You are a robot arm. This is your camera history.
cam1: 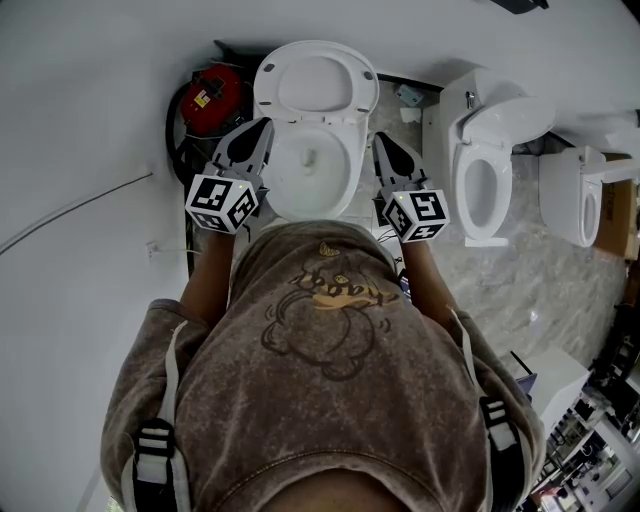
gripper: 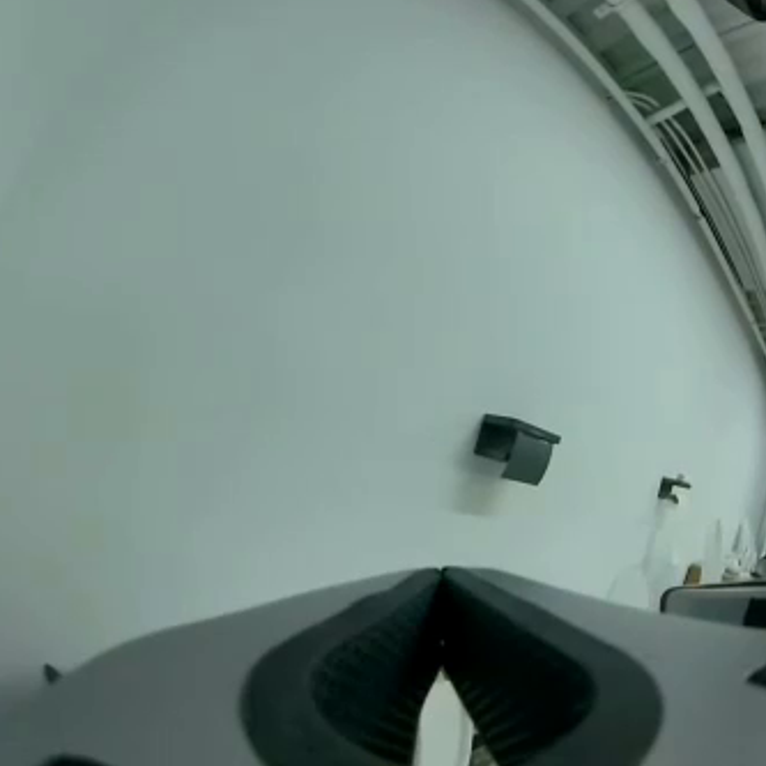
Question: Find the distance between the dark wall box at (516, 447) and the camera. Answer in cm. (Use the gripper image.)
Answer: 73.4 cm

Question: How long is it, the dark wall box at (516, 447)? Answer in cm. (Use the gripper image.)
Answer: 17.8 cm

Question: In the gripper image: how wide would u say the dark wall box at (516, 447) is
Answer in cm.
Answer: 12.4 cm

